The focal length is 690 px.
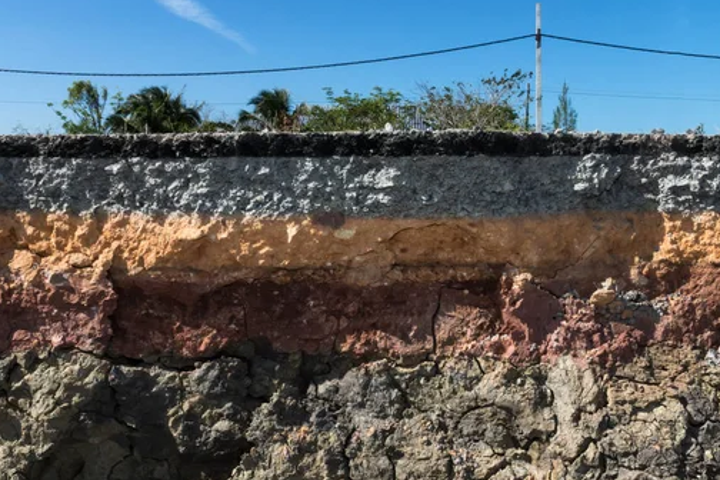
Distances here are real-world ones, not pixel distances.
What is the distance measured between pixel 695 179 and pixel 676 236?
0.62ft

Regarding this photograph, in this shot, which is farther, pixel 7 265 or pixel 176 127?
pixel 176 127

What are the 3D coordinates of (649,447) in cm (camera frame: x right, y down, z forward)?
(88, 64, 208)

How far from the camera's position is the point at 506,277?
7.31ft

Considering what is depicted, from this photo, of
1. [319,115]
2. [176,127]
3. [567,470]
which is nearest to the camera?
[567,470]

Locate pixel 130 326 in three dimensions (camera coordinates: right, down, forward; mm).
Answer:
(-772, 291, 2321)

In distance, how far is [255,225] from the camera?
87.3 inches

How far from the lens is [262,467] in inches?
87.7

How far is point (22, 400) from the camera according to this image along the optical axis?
90.5 inches

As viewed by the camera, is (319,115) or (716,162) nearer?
(716,162)

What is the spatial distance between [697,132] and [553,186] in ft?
1.62

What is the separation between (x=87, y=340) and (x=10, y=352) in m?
0.28

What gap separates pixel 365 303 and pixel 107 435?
96 cm

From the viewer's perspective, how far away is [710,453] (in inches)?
81.7

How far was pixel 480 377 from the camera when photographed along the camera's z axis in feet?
7.29

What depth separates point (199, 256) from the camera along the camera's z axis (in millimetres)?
2262

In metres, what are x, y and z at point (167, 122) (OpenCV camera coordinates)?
(-6.59, -4.05, 23.66)

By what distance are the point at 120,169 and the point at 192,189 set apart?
25 centimetres

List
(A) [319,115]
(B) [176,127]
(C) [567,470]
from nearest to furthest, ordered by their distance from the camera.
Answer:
(C) [567,470], (A) [319,115], (B) [176,127]

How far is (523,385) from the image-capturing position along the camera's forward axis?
7.19 feet

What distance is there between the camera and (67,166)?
2293 mm

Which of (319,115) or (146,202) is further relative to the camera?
(319,115)

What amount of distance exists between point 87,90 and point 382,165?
23.0 metres
